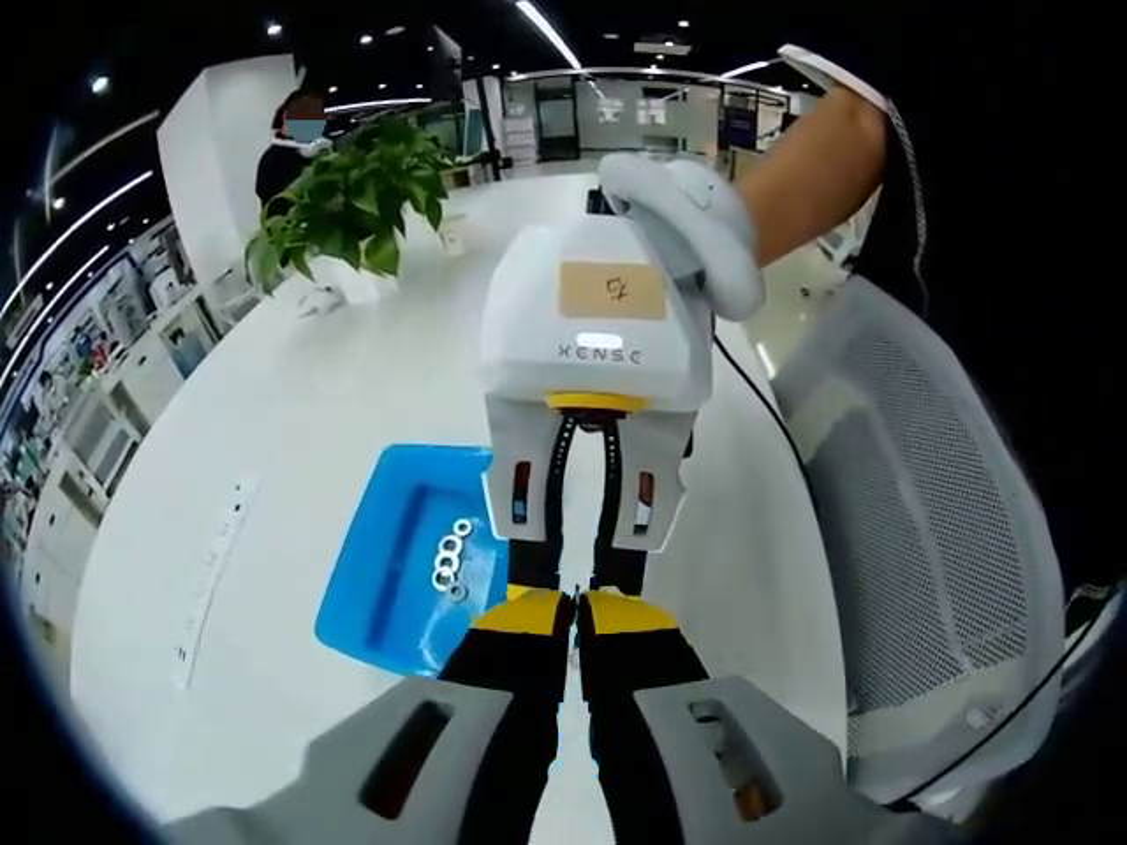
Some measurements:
the illegible tan sticker near x=611, y=289 overall length: 2.6 cm.
distance camera to the illegible tan sticker near x=611, y=289: 8.6 cm.
